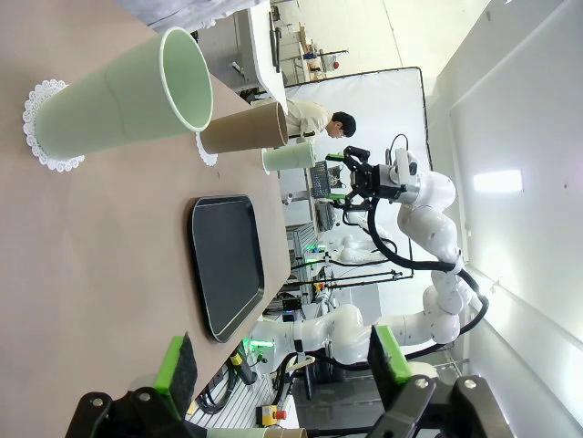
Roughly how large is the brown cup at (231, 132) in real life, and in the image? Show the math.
Actual size ~ 16.6 cm
Edge pixels: (202, 139), (286, 122)
Size in the image = sqrt((286 - 202)**2 + (139 - 122)**2) = 86 px
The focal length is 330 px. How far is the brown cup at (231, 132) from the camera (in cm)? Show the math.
Distance = focal length * actual size / size in the image = 330 * 16.6 / 86 = 63.7 cm
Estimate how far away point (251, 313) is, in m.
0.764
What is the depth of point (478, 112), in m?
2.971
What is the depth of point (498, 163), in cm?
274.2
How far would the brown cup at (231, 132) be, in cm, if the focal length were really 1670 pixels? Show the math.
Distance = focal length * actual size / size in the image = 1670 * 16.6 / 86 = 322.3 cm
